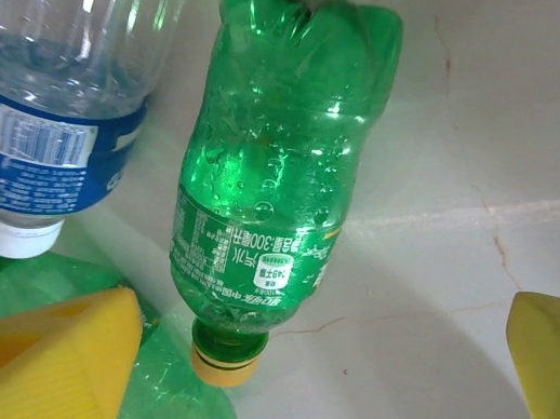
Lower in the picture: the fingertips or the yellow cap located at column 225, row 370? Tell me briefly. The yellow cap located at column 225, row 370 is lower in the picture.
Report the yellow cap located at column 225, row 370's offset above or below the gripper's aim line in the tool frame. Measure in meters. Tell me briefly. 0.081 m down.
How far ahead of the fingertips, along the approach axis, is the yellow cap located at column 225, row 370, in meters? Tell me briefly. Approx. 0.046 m.
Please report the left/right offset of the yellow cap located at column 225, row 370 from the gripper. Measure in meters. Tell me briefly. 0.040 m left.
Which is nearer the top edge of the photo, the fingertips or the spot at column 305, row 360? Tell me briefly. The fingertips are closer to the top edge than the spot at column 305, row 360.
